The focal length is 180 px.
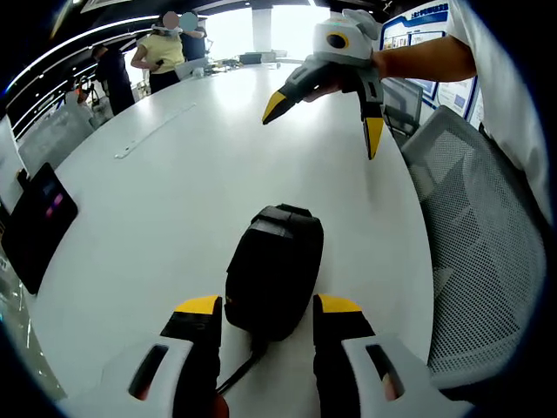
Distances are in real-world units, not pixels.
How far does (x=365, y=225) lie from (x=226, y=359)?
20.7 centimetres

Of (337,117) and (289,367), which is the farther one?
(337,117)

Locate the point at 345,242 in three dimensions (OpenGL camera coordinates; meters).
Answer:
(0.080, -0.034, -0.192)

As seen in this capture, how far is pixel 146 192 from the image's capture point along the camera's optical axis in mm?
238

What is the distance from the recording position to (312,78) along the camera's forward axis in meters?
0.191

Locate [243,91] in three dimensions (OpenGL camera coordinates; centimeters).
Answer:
(-11.6, 46.5, -59.2)

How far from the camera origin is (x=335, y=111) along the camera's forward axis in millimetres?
454

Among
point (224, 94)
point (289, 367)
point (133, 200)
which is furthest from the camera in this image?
point (224, 94)

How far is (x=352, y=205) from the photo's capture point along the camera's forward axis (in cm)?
22.5

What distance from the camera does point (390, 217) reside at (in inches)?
8.38

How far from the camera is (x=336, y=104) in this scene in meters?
0.504

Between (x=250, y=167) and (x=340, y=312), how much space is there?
23.3cm

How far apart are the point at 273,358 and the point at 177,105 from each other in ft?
2.449

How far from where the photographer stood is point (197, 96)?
592mm

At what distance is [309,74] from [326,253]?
0.224 metres

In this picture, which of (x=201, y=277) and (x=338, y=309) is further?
(x=201, y=277)

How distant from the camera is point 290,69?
1.115 m

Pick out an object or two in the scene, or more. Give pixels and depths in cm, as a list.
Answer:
- tape measure (274, 265): 8.4 cm
